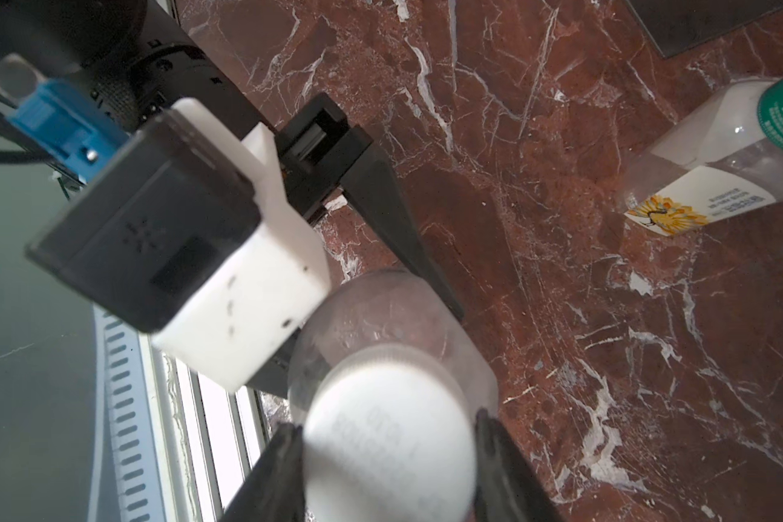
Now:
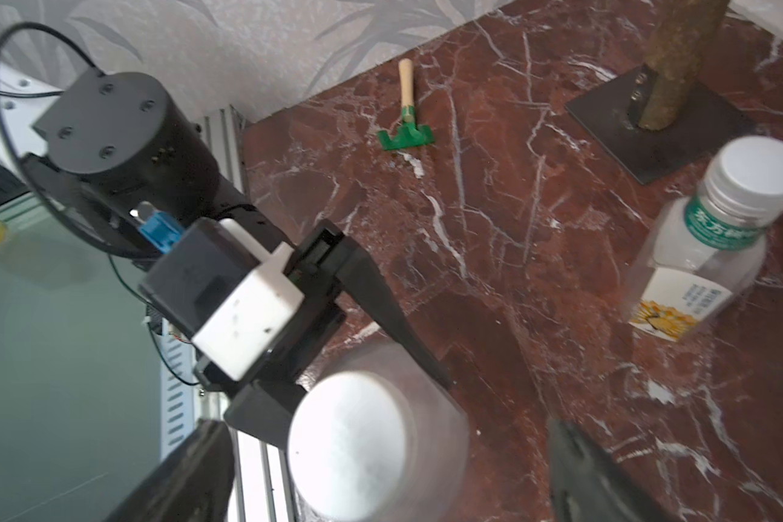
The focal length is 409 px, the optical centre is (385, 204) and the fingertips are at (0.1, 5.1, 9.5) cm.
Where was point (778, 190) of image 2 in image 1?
out of view
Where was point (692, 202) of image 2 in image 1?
[778, 92]
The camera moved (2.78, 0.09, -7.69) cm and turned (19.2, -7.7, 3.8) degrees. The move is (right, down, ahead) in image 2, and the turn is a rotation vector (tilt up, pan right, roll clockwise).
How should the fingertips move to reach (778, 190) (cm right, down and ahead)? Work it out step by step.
In image 1: out of view, so can't triangulate
Estimated depth ≈ 21.5 cm
Right of the camera = (x - centre x) · depth / focal length = (778 - 385) · 21.5 / 409 = 20.7 cm
Down from the camera = (y - centre y) · depth / focal length = (190 - 204) · 21.5 / 409 = -0.7 cm
From the fingertips = (right, down, depth) - fingertips = (20.7, -0.7, 21.5) - (0.1, 5.1, 9.5) = (20.6, -5.8, 12.0) cm
Is that point where the fingertips would close? no
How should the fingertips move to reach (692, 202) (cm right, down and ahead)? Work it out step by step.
In image 1: (778, 92)
Lens distortion: small
Without the rotation = (778, 92) rotated by (-19.2, 7.7, -3.8) degrees = (870, 196)
Parallax in x = 870 - 692 = 178 px
Pixels from centre = 870 - 385 = 485 px
Depth = (focal length · move right - pixels from centre · move ahead) / parallax = (409 · 2.78 - 485 · (-7.69)) / 178 = (1137.02 - (-3729.65)) / 178 = 4866.67 / 178 = 27.3 cm
Right of the camera = (x - centre x) · depth / focal length = (692 - 385) · 27.3 / 409 = 20.5 cm
Down from the camera = (y - centre y) · depth / focal length = (202 - 204) · 27.3 / 409 = -0.1 cm
From the fingertips = (right, down, depth) - fingertips = (20.5, -0.1, 27.3) - (0.1, 5.1, 9.5) = (20.4, -5.2, 17.8) cm
Is that point where the fingertips would close? no
